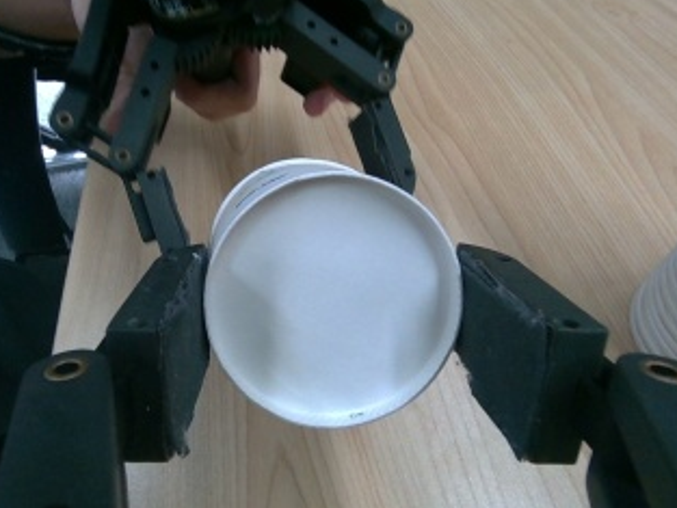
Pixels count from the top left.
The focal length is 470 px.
Question: Check the photo: how much farther is the spot at x=50, y=195 than the spot at x=366, y=135 (centimetres)? Roughly is fine. Don't use digits.
Answer: twenty-four centimetres

Question: Distance of the spot at x=200, y=282 from the lens (centimetres)? Roughly is fine. Don't use digits.
Answer: nine centimetres

Question: Straight-line distance, the spot at x=585, y=59 to the spot at x=366, y=135 (centimetres)? Roughly is fine. Don't use digits.
Answer: twenty-four centimetres

Question: The spot at x=247, y=210 further away than the spot at x=669, y=206?
Answer: no

Question: Estimate the real-world distance between the spot at x=247, y=210 and the spot at x=50, y=195. Answer in centimetres. Roughly is fine. Don't use digits.
Answer: forty-two centimetres

